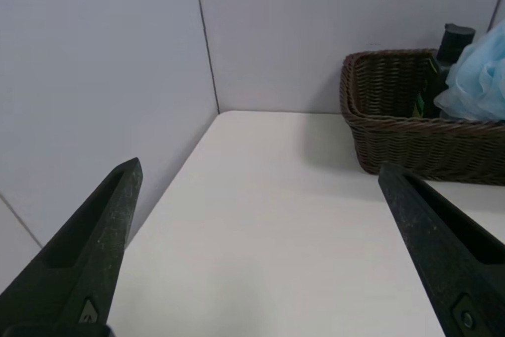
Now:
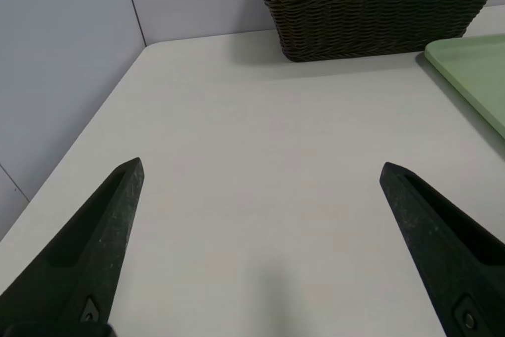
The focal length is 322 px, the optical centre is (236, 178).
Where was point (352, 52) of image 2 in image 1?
[436, 176]
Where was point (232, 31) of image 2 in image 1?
[307, 110]
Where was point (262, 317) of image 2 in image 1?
out of view
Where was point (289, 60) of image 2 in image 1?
[362, 169]
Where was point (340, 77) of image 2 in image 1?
hidden
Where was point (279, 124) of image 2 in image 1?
[338, 270]
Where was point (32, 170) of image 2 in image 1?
hidden
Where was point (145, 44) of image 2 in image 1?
[218, 110]
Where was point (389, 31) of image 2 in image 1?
[485, 166]
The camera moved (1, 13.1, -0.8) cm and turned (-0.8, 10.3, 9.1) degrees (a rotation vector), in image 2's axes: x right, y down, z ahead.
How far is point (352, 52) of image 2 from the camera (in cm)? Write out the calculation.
Same point in image 1: (436, 176)
Lens distortion: small
Corrected for the turn = (436, 176) rotated by (0.8, -10.3, -9.1) degrees = (361, 147)
Parallax in y = 147 - 52 = 95 px
Pixels from centre = 147 - 178 = -31 px
Depth = (focal length * move down - pixels from centre * move ahead) / parallax = (322 * 13.1 - (-31) * (-0.8)) / 95 = (4218.2 - 24.8) / 95 = 4193.4 / 95 = 44.1 cm
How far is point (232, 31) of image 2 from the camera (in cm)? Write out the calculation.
Same point in image 1: (307, 110)
Lens distortion: small
Corrected for the turn = (307, 110) rotated by (0.8, -10.3, -9.1) degrees = (237, 101)
Parallax in y = 101 - 31 = 70 px
Pixels from centre = 101 - 178 = -77 px
Depth = (focal length * move down - pixels from centre * move ahead) / parallax = (322 * 13.1 - (-77) * (-0.8)) / 70 = (4218.2 - 61.6) / 70 = 4156.6 / 70 = 59.4 cm
